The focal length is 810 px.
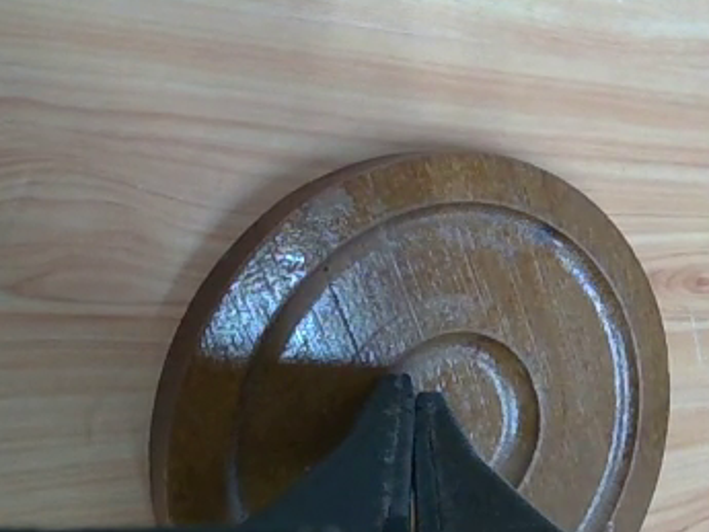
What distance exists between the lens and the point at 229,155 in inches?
5.44

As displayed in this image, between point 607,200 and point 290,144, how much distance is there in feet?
0.240

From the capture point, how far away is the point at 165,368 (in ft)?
0.446

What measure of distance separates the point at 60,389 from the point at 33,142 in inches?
1.51

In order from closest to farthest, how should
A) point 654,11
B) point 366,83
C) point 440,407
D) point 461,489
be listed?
point 461,489, point 440,407, point 366,83, point 654,11

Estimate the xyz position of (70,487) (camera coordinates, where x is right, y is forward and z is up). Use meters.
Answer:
(-0.045, 0.130, -0.036)

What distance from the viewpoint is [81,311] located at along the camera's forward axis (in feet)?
0.428

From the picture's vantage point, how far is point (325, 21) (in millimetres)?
143

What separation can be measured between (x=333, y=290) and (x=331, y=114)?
0.104 ft

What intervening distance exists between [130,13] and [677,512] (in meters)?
0.165

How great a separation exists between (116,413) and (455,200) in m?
0.069

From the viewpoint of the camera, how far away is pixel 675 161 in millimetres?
180

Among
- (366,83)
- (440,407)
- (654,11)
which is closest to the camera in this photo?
(440,407)

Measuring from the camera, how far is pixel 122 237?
132 millimetres

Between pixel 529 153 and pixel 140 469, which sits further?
pixel 529 153

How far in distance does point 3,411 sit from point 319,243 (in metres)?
0.056

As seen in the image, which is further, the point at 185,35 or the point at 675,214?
the point at 675,214

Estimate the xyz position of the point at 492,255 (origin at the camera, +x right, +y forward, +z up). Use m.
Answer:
(0.026, 0.151, 0.002)

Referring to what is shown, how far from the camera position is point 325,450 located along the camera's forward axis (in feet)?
0.468

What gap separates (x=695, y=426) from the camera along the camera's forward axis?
0.191m

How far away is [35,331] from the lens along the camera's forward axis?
128 mm

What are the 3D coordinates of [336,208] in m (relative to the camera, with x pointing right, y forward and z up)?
(-0.003, 0.138, 0.010)

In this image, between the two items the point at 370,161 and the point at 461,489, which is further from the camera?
the point at 370,161
